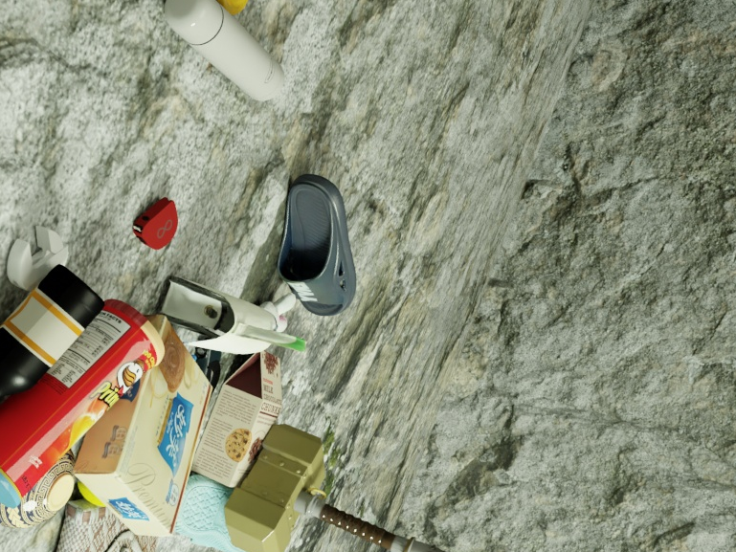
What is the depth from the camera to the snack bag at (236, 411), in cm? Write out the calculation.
Edges: (273, 354), (211, 479)
True span parallel to the image plane ≈ 21.5 cm
Apparent span = √((273 − 211)² + (479 − 354)²) = 140 px
Focal length ≈ 880 px
Depth = focal length × true span / apparent span = 880 × 21.5 / 140 = 135.1 cm
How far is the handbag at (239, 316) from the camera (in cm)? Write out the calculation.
Edges: (158, 305), (305, 342)
True span parallel to the image plane ≈ 18.8 cm
Apparent span = √((305 − 158)² + (342 − 305)²) = 152 px
Depth = focal length × true span / apparent span = 880 × 18.8 / 152 = 108.8 cm
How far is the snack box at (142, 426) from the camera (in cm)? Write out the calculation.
Edges: (171, 324), (113, 513)
True span parallel to the image plane ≈ 22.6 cm
Apparent span = √((171 − 113)² + (513 − 324)²) = 198 px
Depth = focal length × true span / apparent span = 880 × 22.6 / 198 = 100.4 cm
